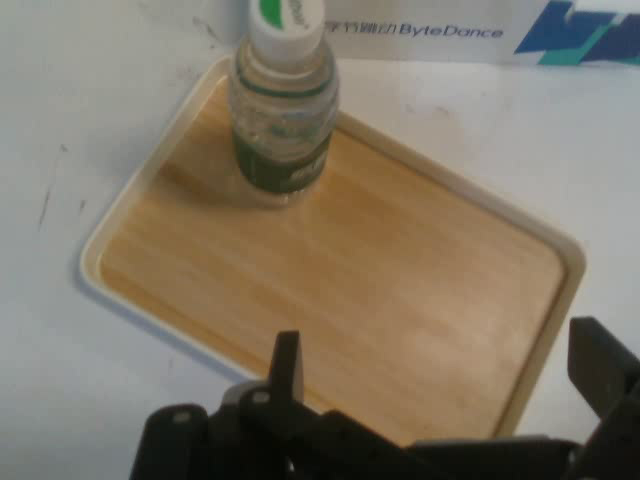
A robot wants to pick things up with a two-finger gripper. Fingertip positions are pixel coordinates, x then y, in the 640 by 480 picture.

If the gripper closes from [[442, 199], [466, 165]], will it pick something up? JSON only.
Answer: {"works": true}

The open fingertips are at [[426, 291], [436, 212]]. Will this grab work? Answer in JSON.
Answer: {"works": false, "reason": "misses"}

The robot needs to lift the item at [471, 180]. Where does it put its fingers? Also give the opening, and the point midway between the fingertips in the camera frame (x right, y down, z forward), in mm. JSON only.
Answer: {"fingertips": [[447, 202], [466, 165]], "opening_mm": 32, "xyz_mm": [98, -40, 435]}

